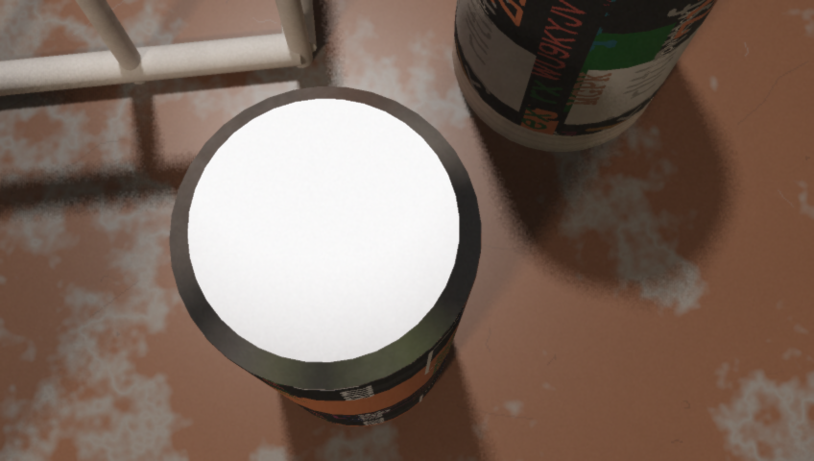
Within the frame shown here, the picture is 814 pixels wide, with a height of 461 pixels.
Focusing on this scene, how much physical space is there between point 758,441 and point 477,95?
131 millimetres

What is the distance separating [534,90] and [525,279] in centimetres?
6.1

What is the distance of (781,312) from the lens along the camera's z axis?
29.5cm

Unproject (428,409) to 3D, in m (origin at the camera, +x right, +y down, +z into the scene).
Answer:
(0.006, 0.052, 0.288)

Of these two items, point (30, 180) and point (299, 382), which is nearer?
point (299, 382)

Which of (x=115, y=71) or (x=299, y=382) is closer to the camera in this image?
(x=299, y=382)

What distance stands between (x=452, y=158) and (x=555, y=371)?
0.138 m

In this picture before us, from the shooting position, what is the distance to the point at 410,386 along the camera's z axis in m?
0.204

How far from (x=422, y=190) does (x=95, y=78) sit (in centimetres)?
17.4

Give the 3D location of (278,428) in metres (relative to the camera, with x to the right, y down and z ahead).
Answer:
(-0.037, 0.058, 0.286)

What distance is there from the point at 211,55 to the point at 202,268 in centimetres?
15.5

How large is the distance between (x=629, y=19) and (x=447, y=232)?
84 mm

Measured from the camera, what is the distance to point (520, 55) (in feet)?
0.822

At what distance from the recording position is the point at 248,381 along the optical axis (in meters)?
0.290

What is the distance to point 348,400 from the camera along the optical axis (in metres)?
0.187

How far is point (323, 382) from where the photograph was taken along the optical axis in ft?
0.524

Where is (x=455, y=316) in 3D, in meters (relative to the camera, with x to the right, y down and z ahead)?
(0.008, 0.014, 0.163)

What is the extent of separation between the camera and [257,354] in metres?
0.159

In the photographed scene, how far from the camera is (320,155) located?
166 mm

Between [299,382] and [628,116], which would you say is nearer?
[299,382]

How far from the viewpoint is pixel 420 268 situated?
161 millimetres
